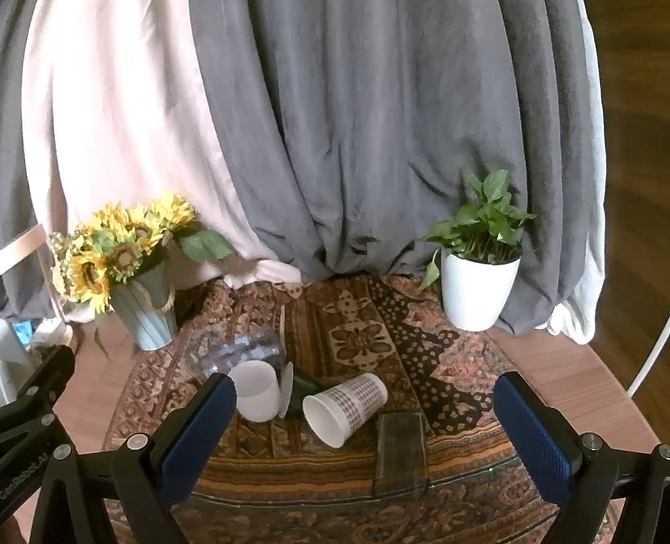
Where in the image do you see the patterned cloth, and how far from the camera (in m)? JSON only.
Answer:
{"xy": [359, 519], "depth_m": 0.263}

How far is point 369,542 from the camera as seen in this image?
9.31 inches

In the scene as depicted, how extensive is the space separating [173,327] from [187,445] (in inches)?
22.21

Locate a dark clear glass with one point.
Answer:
(400, 453)

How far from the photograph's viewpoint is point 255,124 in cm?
45.7

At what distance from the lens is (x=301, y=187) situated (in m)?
0.54

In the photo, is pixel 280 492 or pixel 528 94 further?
pixel 528 94

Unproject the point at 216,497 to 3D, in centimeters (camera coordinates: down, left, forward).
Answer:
(26.7, 15.1, 28.6)

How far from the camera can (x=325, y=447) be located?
0.35 metres

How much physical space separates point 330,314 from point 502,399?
0.53 meters

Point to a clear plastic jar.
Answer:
(244, 349)

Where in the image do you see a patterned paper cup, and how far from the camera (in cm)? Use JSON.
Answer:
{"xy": [345, 406], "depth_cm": 34.2}

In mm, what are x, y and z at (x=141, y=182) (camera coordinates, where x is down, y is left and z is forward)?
(-180, 388, 521)

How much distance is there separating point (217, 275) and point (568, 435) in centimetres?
66.8

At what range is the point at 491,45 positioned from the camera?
0.34 meters

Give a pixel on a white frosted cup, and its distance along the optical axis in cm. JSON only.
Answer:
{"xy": [257, 391], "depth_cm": 36.5}

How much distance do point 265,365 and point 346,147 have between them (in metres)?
0.37

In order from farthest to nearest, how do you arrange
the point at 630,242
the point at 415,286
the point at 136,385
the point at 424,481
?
the point at 415,286, the point at 136,385, the point at 630,242, the point at 424,481

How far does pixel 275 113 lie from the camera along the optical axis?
1.556 ft

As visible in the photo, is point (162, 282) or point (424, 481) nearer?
point (424, 481)

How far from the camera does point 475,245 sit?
46.3 cm

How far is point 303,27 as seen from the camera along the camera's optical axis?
38.6 centimetres

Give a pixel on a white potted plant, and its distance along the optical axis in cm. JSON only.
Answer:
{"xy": [478, 285], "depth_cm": 46.7}
